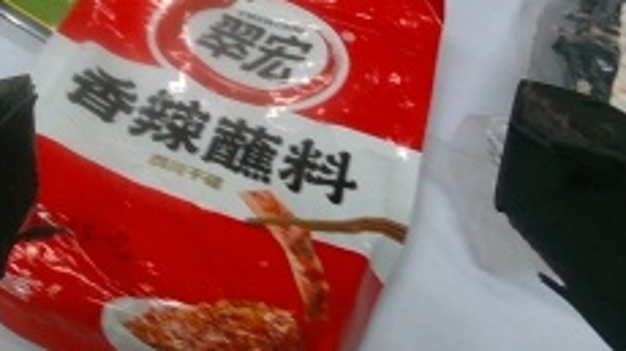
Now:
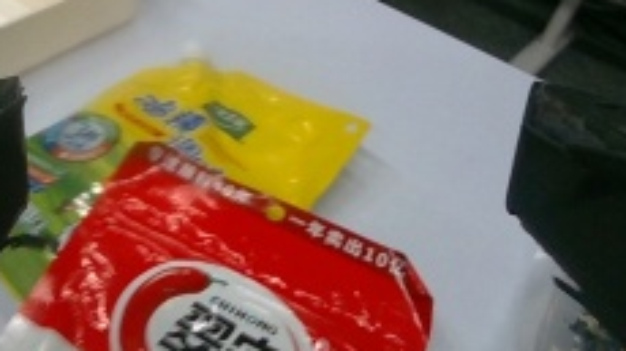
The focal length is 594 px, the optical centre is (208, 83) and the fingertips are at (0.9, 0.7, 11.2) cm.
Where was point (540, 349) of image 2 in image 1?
[541, 31]
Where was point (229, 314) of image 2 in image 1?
[258, 22]
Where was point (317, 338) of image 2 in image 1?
[342, 32]
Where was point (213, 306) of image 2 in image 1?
[241, 16]
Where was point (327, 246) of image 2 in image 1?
out of view
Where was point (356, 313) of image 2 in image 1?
[376, 13]
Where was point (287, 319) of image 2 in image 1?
[312, 21]
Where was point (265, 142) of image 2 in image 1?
out of view
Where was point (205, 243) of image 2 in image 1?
out of view
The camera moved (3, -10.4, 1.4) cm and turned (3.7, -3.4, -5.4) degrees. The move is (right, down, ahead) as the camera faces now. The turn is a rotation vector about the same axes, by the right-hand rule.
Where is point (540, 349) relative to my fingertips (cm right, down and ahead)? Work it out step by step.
In image 1: (541, 31)
Lens distortion: small
With the camera's turn undone = (541, 31) rotated by (-3.7, 3.4, 5.4) degrees = (590, 103)
Disparity in y = 103 - 349 = -246 px
Pixels from centre = 103 - 83 = 20 px
Depth = (focal length * move down - pixels from centre * move ahead) / disparity = (594 * (-10.4) - 20 * 1.4) / (-246) = (-6177.6 - 28) / (-246) = -6205.6 / (-246) = 25.2 cm
Right of the camera ~ 14.2 cm
Down from the camera ~ 11.4 cm
Offset = (right, down, depth) - fingertips = (14.2, 11.4, 25.2) - (0.9, 0.7, 11.2) = (13.3, 10.7, 14.0) cm
Between the fingers? no
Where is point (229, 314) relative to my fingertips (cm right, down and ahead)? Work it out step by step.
In image 1: (258, 22)
Lens distortion: small
With the camera's turn undone = (258, 22) rotated by (-3.7, 3.4, 5.4) degrees = (297, 67)
Disparity in y = 67 - 314 = -247 px
Pixels from centre = 67 - 83 = -16 px
Depth = (focal length * move down - pixels from centre * move ahead) / disparity = (594 * (-10.4) - (-16) * 1.4) / (-247) = (-6177.6 - (-22.4)) / (-247) = -6155.2 / (-247) = 24.9 cm
Right of the camera = (x - centre x) * depth / focal length = (229 - 208) * 24.9 / 594 = 0.9 cm
Down from the camera = (y - centre y) * depth / focal length = (314 - 83) * 24.9 / 594 = 9.7 cm
Offset = (right, down, depth) - fingertips = (0.9, 9.7, 24.9) - (0.9, 0.7, 11.2) = (0.0, 9.0, 13.7) cm
Between the fingers? no
